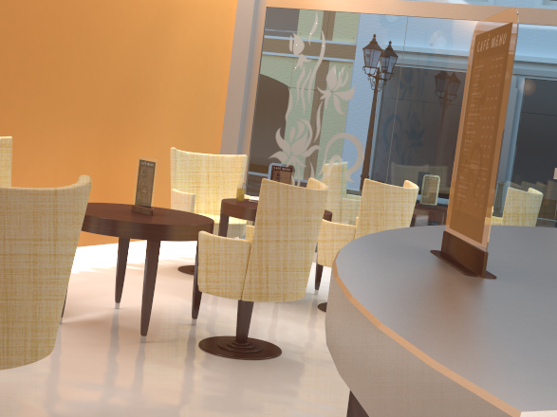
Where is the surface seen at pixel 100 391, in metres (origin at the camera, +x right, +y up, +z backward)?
(-0.80, -0.83, -3.91)

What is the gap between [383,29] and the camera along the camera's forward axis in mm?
8036

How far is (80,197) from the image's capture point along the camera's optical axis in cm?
309

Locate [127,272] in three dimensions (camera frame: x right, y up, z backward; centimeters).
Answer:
(-119, -51, -683)

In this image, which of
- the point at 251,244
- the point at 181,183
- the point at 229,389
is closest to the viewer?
the point at 229,389

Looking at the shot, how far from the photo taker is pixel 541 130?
24.1 feet

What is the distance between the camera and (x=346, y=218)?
8277 mm

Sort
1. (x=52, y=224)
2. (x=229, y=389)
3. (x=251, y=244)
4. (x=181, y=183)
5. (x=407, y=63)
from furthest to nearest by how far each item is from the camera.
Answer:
(x=407, y=63)
(x=181, y=183)
(x=251, y=244)
(x=229, y=389)
(x=52, y=224)

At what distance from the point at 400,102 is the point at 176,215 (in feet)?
11.3

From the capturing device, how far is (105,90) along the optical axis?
7.16 meters

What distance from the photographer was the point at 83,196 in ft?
10.3

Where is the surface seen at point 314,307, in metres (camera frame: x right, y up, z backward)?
(0.27, -0.74, -6.27)

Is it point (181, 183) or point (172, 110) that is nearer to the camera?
point (181, 183)

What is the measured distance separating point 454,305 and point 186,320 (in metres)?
4.54

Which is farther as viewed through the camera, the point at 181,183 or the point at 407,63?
the point at 407,63

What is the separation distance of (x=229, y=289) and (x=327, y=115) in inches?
161

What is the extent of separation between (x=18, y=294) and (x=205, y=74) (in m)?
5.68

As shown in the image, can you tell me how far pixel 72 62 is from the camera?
22.2ft

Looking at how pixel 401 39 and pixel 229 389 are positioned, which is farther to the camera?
pixel 401 39

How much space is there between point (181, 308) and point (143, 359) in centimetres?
128

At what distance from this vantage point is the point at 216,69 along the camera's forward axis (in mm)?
8553

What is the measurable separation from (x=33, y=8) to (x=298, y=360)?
133 inches

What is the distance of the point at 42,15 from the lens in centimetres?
643
